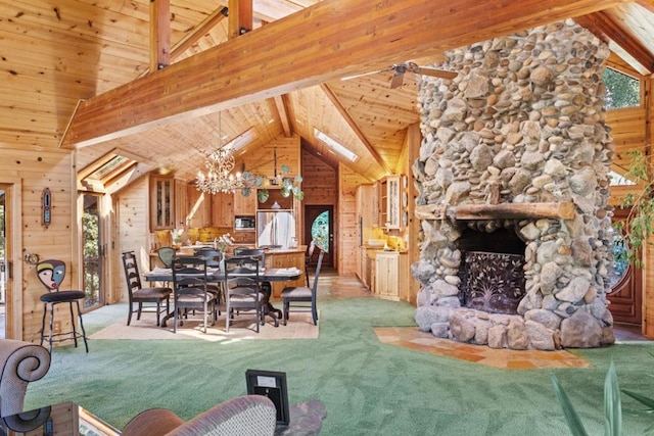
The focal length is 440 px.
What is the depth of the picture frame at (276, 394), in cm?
190.9
